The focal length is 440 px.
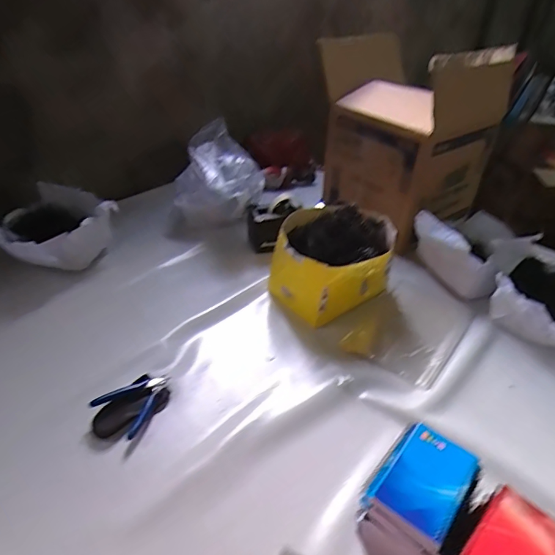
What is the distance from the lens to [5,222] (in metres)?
0.883

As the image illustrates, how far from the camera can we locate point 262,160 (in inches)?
49.78

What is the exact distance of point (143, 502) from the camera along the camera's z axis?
549mm

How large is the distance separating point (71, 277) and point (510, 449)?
854 millimetres

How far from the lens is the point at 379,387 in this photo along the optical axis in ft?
2.357

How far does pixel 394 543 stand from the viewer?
0.518m

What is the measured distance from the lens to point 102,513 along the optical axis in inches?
21.32

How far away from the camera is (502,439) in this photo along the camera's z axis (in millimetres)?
662

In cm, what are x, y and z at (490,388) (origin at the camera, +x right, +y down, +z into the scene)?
(35.7, 18.6, 73.2)

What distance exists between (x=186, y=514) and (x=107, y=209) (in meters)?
0.637

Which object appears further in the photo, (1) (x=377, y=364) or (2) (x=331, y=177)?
(2) (x=331, y=177)

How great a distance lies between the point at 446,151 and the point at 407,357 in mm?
457

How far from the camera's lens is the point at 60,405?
67.9 centimetres

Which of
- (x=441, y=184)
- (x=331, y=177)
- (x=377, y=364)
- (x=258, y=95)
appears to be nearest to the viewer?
(x=377, y=364)

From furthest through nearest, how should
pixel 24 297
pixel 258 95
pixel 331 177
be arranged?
1. pixel 258 95
2. pixel 331 177
3. pixel 24 297

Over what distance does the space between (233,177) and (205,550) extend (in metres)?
0.690

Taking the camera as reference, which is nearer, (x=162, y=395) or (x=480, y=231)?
(x=162, y=395)

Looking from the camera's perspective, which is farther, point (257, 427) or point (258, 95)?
point (258, 95)

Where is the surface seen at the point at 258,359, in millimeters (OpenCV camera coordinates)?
(-33, 142, 755)

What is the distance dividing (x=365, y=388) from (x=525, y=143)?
1.420 metres

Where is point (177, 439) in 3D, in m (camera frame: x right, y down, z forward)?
(-0.143, 0.232, 0.624)

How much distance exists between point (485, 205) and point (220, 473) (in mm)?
1664

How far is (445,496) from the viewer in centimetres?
50.3
